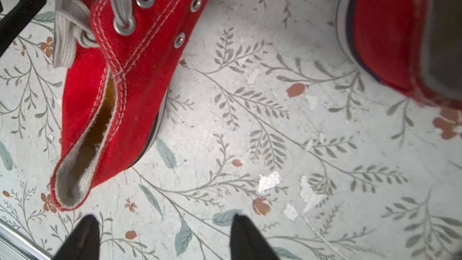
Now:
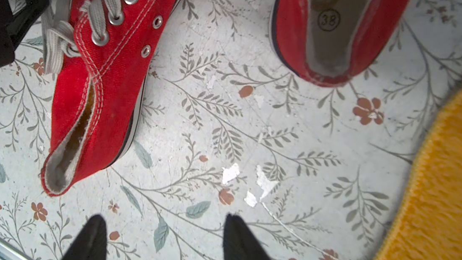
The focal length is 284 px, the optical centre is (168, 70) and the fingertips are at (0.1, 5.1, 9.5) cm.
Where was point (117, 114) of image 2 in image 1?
[141, 116]
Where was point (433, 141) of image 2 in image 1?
out of view
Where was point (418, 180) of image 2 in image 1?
out of view
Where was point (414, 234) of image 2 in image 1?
out of view
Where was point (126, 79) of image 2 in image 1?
[154, 75]
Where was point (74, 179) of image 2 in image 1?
[89, 190]
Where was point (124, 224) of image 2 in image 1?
[141, 224]
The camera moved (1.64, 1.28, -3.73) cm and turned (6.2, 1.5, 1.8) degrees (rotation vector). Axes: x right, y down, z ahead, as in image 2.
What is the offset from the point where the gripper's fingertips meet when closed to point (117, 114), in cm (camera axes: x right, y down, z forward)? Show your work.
Match in image 1: (141, 116)
Lens distortion: small
With the camera's turn undone = (141, 116) rotated by (-6.2, -1.5, -1.8) degrees = (135, 149)
Parallax in y = 149 − 114 = 35 px
Pixels from centre = 149 − 70 = 79 px
Depth = (focal length × move down − pixels from centre × move ahead) ÷ parallax = (284 × 1.28 − 79 × (-3.73)) ÷ 35 = (363.52 − (-294.67)) ÷ 35 = 658.19 ÷ 35 = 18.8 cm
Right of the camera ≈ -3.3 cm
Down from the camera ≈ 2.7 cm
From the fingertips = (right, down, depth) − fingertips = (-3.3, 2.7, 18.8) − (0.1, 5.1, 9.5) = (-3.4, -2.4, 9.3) cm
Is that point where the fingertips would close? no
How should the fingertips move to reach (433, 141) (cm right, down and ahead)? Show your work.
Match in image 1: out of view, so can't triangulate
Depth ≈ 17.3 cm
Right of the camera ≈ 16.2 cm
Down from the camera ≈ 4.0 cm
From the fingertips = (right, down, depth) − fingertips = (16.2, 4.0, 17.3) − (0.1, 5.1, 9.5) = (16.1, -1.1, 7.8) cm
Is that point where the fingertips would close? no
